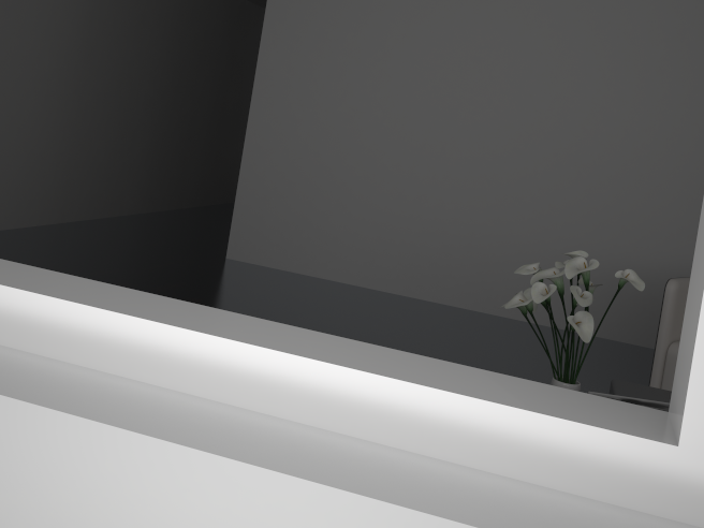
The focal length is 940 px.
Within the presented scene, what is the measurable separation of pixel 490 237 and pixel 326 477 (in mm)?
5819

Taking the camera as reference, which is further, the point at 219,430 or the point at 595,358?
the point at 595,358

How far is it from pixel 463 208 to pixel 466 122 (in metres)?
0.59

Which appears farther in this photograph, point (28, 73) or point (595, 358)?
point (28, 73)

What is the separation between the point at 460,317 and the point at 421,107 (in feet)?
4.77

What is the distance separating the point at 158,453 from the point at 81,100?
6361 millimetres

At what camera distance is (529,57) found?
6308 mm

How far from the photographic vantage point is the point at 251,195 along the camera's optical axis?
22.7 ft

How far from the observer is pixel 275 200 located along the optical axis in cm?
686

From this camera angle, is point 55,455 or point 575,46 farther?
point 575,46

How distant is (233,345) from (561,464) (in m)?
0.31

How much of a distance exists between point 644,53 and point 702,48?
0.35 m

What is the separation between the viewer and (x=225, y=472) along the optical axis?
1268 mm

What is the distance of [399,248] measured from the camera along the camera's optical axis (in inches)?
263

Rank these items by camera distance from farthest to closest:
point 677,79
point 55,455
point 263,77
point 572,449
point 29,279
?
point 263,77
point 677,79
point 55,455
point 29,279
point 572,449

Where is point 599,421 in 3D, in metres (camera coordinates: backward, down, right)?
(-0.85, 0.13, 0.21)

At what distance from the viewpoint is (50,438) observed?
4.36 feet

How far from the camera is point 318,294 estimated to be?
6.22 meters

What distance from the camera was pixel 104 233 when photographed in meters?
7.19

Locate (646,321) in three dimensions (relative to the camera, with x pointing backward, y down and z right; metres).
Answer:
(-6.32, 0.36, 1.90)

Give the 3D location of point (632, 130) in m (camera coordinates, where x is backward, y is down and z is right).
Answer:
(-6.20, -0.88, 1.84)

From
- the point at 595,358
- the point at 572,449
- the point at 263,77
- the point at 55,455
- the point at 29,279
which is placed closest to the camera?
the point at 572,449

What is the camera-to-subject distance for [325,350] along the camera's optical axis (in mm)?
928
